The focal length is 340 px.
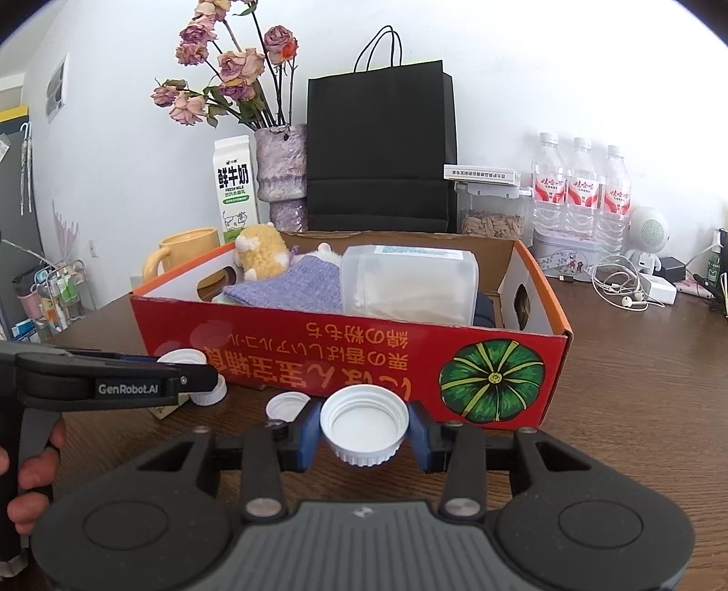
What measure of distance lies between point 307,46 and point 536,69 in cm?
46.5

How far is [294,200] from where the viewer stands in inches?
23.81

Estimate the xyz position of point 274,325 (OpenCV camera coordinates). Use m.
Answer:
(-0.055, -0.002, 0.201)

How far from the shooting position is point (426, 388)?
19.2 centimetres

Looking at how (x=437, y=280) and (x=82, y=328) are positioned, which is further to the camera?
(x=82, y=328)

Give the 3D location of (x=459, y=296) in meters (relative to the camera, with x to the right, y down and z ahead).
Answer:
(0.056, -0.019, 0.195)

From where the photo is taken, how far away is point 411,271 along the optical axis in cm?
19.8

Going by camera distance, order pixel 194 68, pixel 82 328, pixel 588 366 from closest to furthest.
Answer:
pixel 588 366
pixel 82 328
pixel 194 68

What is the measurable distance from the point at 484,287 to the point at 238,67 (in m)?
0.520

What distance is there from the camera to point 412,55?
478mm

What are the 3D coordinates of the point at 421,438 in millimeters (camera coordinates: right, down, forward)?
(18, 35, 102)

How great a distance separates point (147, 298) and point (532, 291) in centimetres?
30.7

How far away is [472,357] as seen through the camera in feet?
0.569

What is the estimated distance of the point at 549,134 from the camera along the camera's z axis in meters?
0.436

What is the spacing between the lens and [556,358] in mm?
160

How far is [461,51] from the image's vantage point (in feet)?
1.452

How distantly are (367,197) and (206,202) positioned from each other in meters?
0.541

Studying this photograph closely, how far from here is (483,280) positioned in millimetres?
376

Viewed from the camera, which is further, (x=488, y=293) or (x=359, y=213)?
(x=359, y=213)

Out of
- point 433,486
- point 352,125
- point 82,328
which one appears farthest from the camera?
point 352,125

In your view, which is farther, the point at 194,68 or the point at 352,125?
the point at 194,68

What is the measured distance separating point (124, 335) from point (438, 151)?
499 millimetres

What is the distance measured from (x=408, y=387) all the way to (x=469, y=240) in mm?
231
